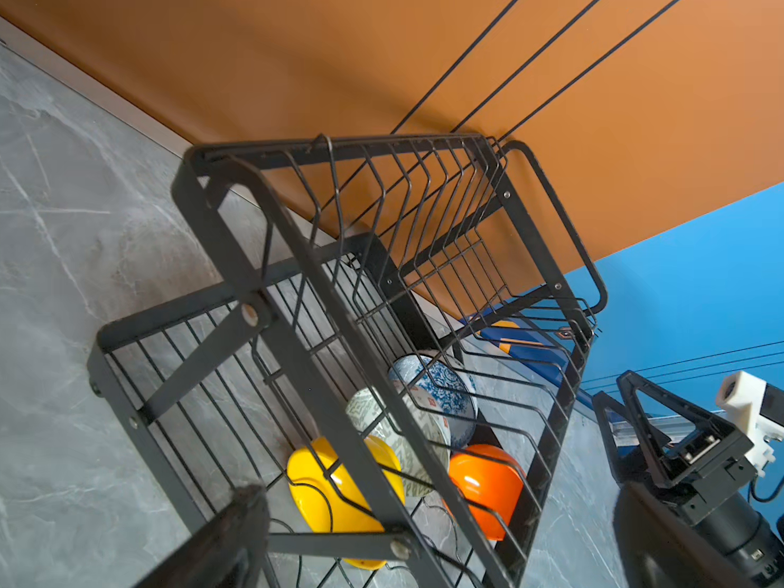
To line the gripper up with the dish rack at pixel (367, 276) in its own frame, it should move 10 centimetres to the left and 9 centimetres down.
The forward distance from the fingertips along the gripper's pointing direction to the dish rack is 37 centimetres.
